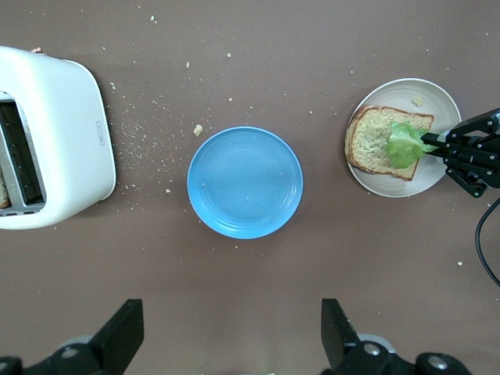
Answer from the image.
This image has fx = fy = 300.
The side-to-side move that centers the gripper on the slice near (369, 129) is 19.5 cm right.
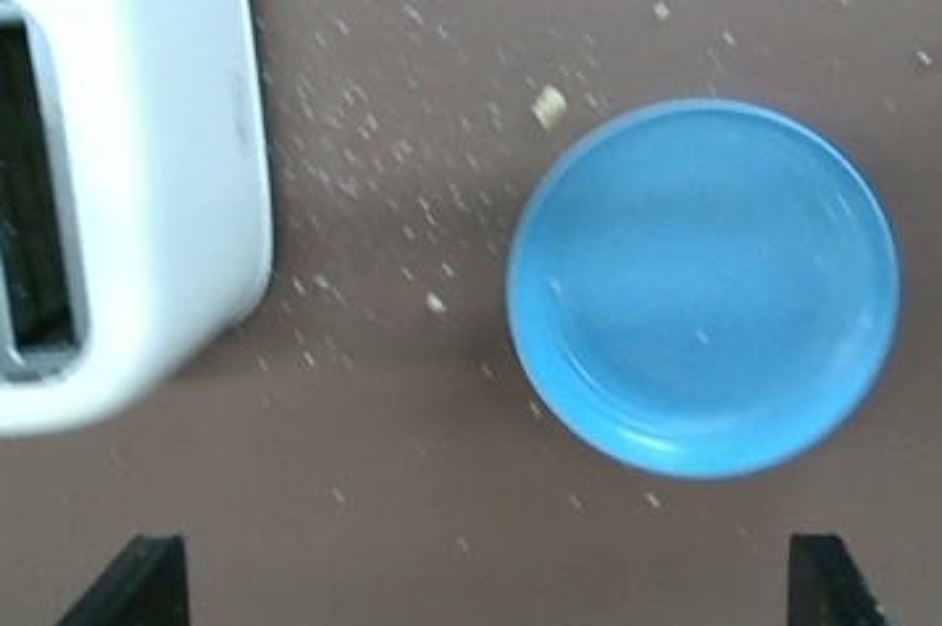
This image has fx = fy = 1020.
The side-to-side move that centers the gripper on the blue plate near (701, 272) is 8.6 cm right.
